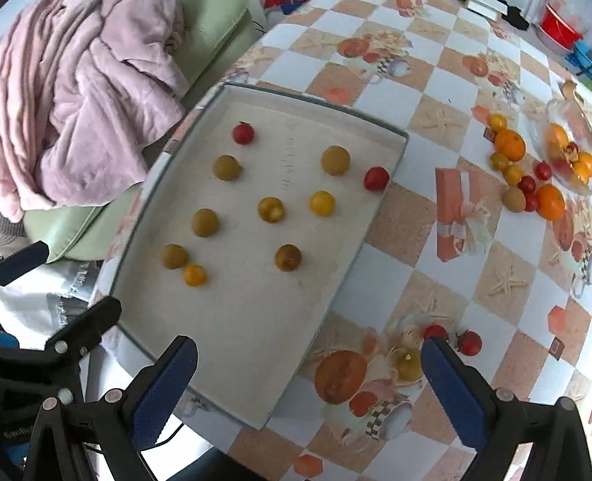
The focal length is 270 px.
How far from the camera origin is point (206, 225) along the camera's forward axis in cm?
23.6

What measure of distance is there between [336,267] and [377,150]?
0.397ft

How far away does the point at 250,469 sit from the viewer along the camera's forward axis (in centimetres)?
19.8

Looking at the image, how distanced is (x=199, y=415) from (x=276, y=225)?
21.3cm

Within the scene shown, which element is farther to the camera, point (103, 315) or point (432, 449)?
point (432, 449)

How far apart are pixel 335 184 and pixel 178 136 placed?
208 millimetres

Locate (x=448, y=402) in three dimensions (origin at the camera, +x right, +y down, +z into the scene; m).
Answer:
(0.054, 0.057, 0.071)

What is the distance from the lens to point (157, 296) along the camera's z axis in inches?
10.00

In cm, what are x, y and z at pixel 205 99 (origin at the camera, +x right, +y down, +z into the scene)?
(-11.7, -18.3, 29.6)

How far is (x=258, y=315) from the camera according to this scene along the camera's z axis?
9.03 inches

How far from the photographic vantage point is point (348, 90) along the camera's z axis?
27.0 cm

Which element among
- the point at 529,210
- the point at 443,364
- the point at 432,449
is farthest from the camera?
the point at 529,210

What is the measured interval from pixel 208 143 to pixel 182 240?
113mm

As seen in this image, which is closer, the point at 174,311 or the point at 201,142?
the point at 174,311

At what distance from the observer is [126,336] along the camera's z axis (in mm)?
220

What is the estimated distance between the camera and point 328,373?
0.691 feet

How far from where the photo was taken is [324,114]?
0.243 meters

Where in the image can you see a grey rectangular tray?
(345, 263)
